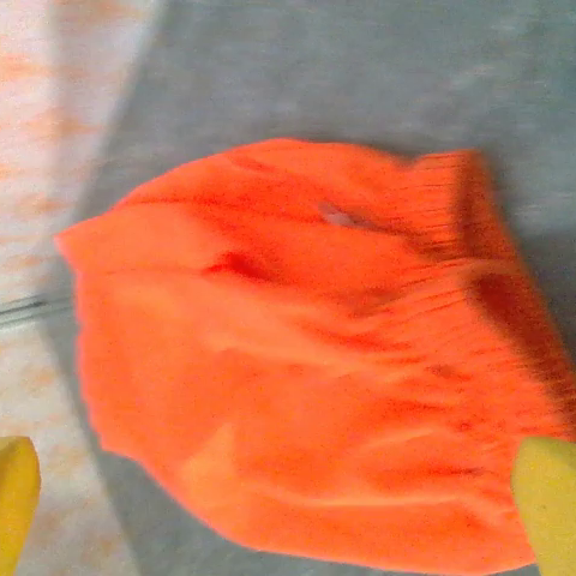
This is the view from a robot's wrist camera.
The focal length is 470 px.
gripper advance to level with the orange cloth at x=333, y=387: 0.128 metres.
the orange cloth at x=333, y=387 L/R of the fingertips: Right.
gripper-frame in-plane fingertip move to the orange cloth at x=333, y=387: Right by 0.030 metres / down by 0.083 metres.
